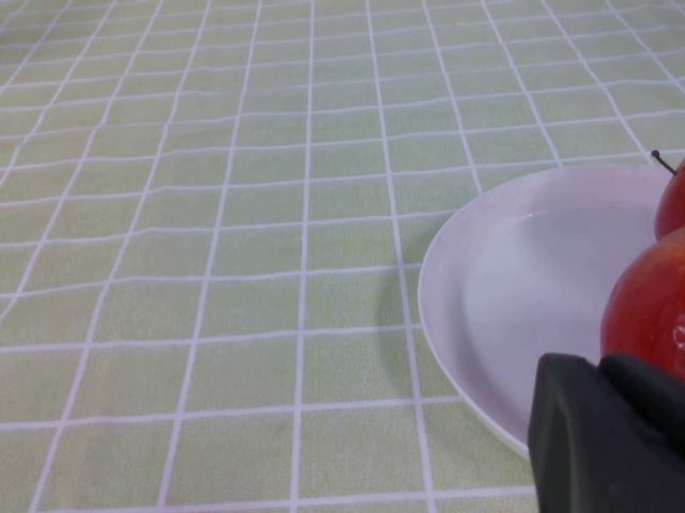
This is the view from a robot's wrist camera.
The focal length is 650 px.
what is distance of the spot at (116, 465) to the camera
248 mm

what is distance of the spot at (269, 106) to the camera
448 mm

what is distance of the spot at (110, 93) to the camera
480 mm

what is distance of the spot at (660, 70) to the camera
439 mm

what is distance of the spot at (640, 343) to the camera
200 mm

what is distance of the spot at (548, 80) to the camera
441 mm

